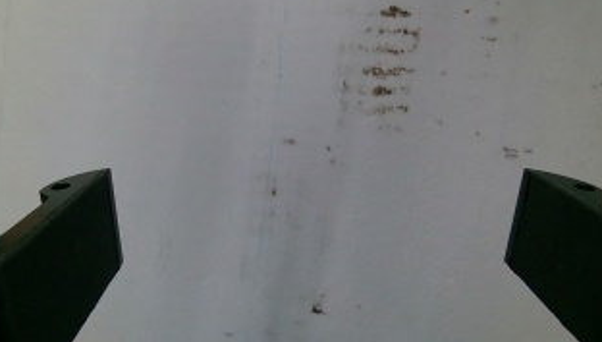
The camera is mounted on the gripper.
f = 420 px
Give me the depth of point (556, 64).
Answer: 24.1 centimetres
Estimate, in the real 3D scene, the distance from point (556, 64) to point (49, 128).
Answer: 30.6 centimetres
how far is point (367, 240) from point (161, 132) in real life
Answer: 14.2 centimetres
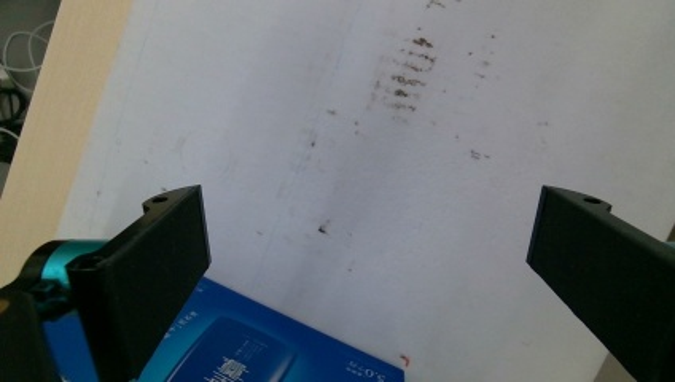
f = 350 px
Give me the depth of point (328, 26).
Answer: 29.7 centimetres
Estimate, in the real 3D scene, the distance from point (462, 174) to point (328, 26).
Answer: 17.0 centimetres
how far is point (40, 132) from point (231, 231) in real life
Answer: 22.7 centimetres
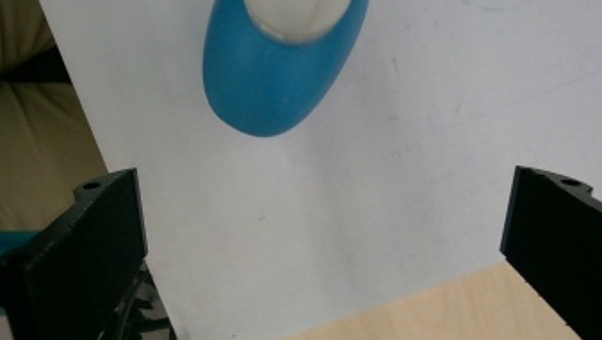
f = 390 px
Give me the depth of point (27, 203).
Answer: 40.6 centimetres
Estimate, in the real 3D scene, the distance from point (517, 226) to point (104, 25).
Answer: 29.9 centimetres
how far is point (27, 203) from point (517, 93) in real life
Answer: 48.9 centimetres
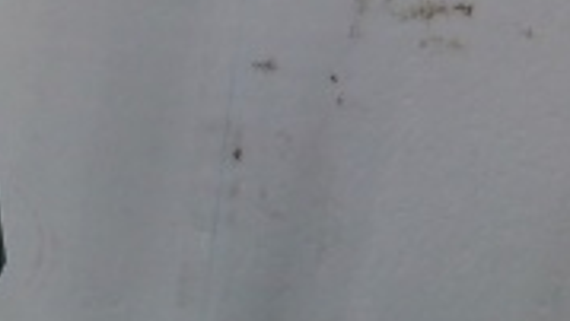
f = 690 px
Give me the depth of point (249, 4).
Answer: 23.2 centimetres
Estimate, in the real 3D scene, the distance from point (281, 116) to point (262, 65).
Answer: 1.9 centimetres
how far is point (249, 4) from point (192, 128) in real life
Answer: 4.7 centimetres
